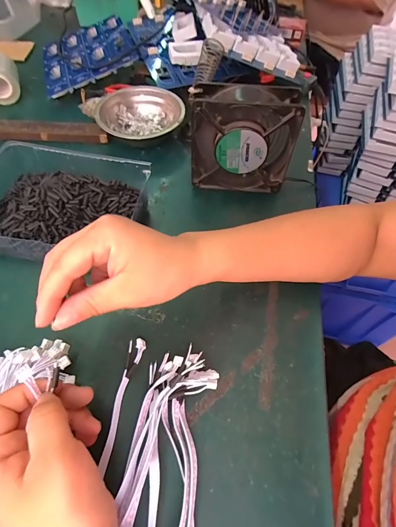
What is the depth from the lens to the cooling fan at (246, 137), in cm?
36.6
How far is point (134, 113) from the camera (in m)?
0.434
